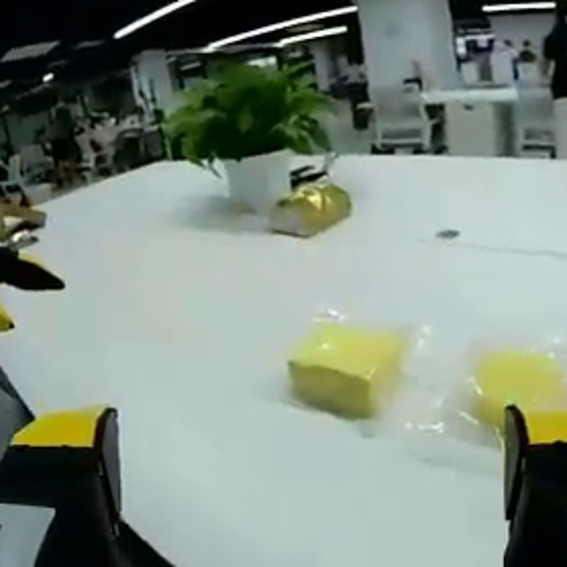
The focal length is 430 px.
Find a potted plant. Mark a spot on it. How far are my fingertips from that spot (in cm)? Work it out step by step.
Where the fingertips would meet: at (346, 401), depth: about 12.8 cm
Potted plant: at (247, 119), depth: about 80.5 cm
Ahead = object depth - fingertip depth = 80.5 - 12.8 = 67.7 cm
Right of the fingertips: about -13.2 cm
Down from the fingertips: about -25.9 cm
Total distance = sqrt(ahead^2 + right^2 + down^2) = sqrt(67.7^2 + (-13.2)^2 + (-25.9)^2) = 73.7 cm
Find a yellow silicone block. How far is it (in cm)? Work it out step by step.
Position in the image: (345, 364)
Edges: (289, 360), (396, 378)
Span in the image = sqrt((396 - 289)^2 + (378 - 360)^2) = 109 px
Real span: about 9.5 cm
Distance = focal length * real span / span in the image = 430 * 9.5 / 109 = 37.5 cm
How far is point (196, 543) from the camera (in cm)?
23.2
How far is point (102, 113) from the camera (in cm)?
528.9
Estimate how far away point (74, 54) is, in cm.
499.5
